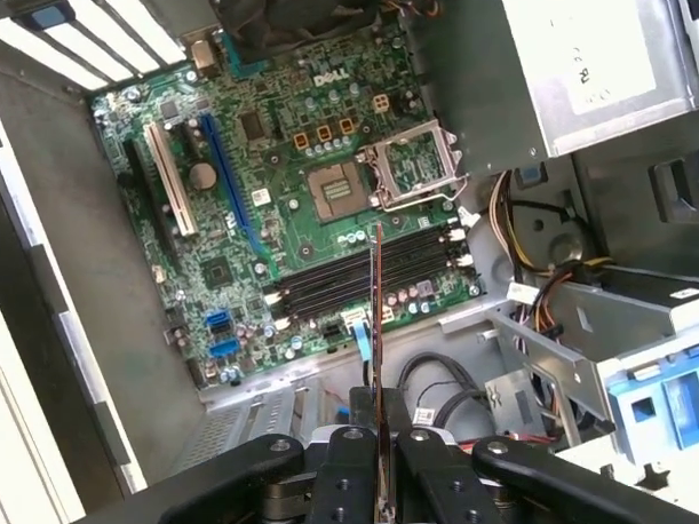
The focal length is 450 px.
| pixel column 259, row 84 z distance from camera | 34 cm |
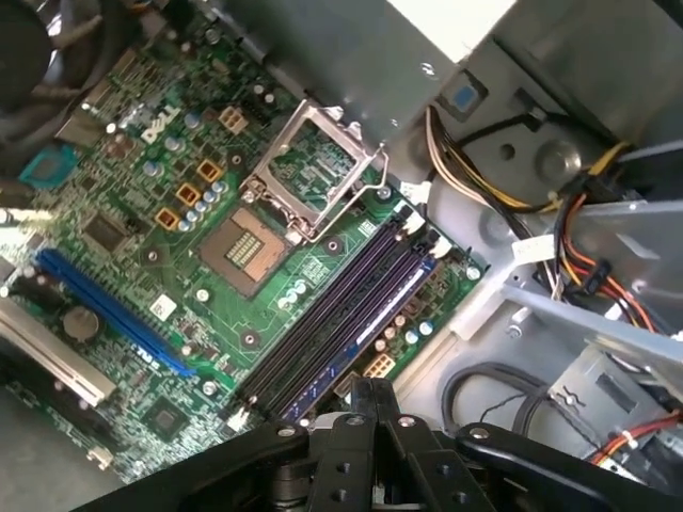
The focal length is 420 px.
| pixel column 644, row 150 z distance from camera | 20 cm |
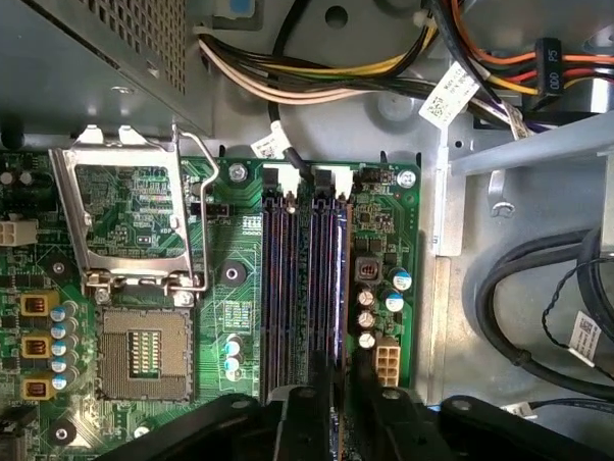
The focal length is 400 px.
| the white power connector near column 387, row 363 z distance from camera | 17 cm |
